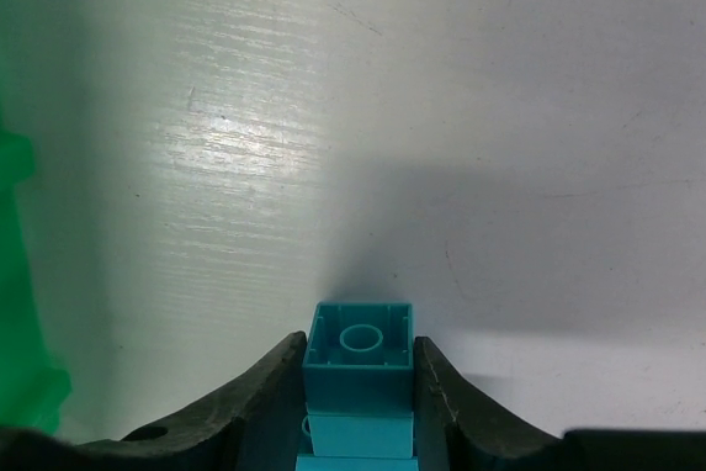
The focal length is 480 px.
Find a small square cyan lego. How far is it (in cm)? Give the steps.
Position in the image: (360, 349)
Edges: (357, 303), (357, 414)
Apparent size = 414 - 303 = 111 px
Real size ~ 3.4 cm
Distance from the camera = focal length * real size / apparent size = 480 * 3.4 / 111 = 14.7 cm
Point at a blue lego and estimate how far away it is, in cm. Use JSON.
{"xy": [382, 437], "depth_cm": 14.5}
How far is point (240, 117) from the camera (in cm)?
12.9
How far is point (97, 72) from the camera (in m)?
0.12
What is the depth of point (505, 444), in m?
0.07
